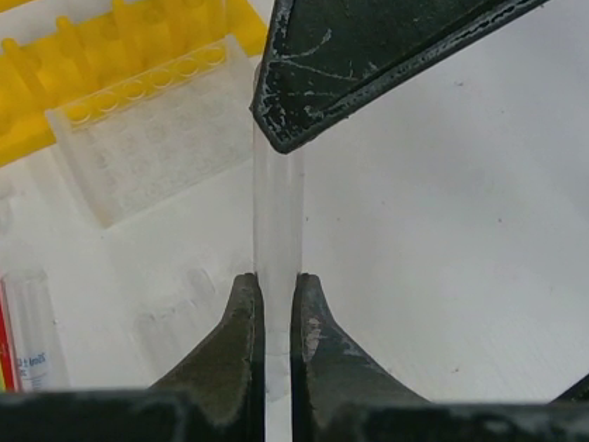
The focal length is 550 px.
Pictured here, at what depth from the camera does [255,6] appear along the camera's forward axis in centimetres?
42.5

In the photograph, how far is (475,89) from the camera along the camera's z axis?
16.05 inches

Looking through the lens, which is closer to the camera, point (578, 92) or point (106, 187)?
point (106, 187)

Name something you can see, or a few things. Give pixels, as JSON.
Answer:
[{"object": "clear tube", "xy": [279, 211]}]

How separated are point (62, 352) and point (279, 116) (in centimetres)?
26.0

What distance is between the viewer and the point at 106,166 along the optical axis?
0.364m

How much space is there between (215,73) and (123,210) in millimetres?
119

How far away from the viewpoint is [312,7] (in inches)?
4.28

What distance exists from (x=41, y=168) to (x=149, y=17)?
0.440 ft

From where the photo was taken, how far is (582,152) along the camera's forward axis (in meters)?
0.393

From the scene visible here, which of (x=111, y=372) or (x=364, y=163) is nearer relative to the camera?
(x=111, y=372)

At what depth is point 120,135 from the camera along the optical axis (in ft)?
1.221

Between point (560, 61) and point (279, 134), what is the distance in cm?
38.3

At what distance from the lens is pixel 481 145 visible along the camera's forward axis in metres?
0.390

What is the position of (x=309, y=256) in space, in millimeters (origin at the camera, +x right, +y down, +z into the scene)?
(10, 23, 350)

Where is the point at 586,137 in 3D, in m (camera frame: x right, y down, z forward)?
(0.213, -0.061, 0.398)

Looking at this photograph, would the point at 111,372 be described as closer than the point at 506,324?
Yes

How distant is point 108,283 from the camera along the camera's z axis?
335mm
